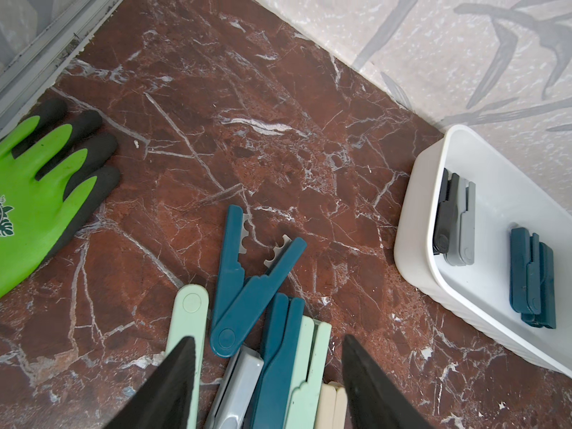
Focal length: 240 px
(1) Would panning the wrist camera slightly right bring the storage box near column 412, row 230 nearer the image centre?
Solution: yes
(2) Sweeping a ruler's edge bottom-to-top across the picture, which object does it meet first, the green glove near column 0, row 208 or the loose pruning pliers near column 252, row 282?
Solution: the loose pruning pliers
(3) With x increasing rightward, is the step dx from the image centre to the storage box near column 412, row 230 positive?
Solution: yes
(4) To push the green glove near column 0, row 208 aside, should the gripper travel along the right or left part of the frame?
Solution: left
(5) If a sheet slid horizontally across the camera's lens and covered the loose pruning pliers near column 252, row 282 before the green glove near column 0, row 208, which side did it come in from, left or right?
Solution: right
